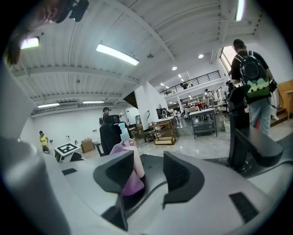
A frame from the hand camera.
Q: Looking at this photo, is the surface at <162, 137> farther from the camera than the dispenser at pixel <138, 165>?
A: yes
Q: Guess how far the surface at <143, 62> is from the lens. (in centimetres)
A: about 213.2 centimetres
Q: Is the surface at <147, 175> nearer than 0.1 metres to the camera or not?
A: no
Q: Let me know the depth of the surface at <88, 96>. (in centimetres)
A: about 279.5 centimetres
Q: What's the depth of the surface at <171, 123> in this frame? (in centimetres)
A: about 205.1 centimetres
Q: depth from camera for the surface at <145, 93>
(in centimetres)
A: about 303.7 centimetres
